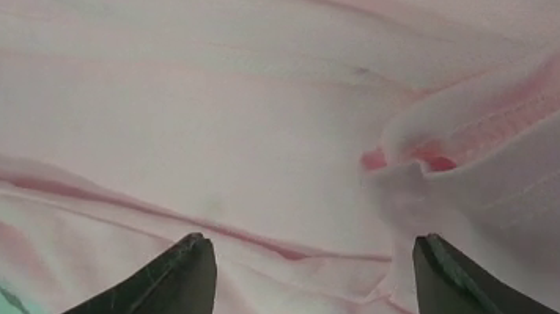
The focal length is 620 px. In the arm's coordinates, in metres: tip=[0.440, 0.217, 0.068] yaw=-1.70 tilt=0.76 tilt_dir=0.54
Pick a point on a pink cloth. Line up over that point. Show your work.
Pink cloth: pixel (125, 21)
Where the gripper would land: (396, 188)
Gap right in the picture ~ -0.108 m
Gap up in the picture ~ 0.046 m
Picture right, in the arm's axes = (cos(yaw), sin(yaw)) = (cos(-1.70), sin(-1.70)) = (-0.129, -0.992)
Picture up, in the arm's axes = (-sin(yaw), cos(yaw)) = (0.992, -0.129)
Move = gap right * picture right + gap up * picture up = -0.108 * (-0.129, -0.992) + 0.046 * (0.992, -0.129) = (0.060, 0.101) m
Goal = tip + move = (0.440, 0.217) + (0.060, 0.101) = (0.500, 0.318) m
Length of the move = sqrt(0.060**2 + 0.101**2) = 0.117 m
Lined up to begin with (within 0.02 m)? 0.117 >= 0.02, so no
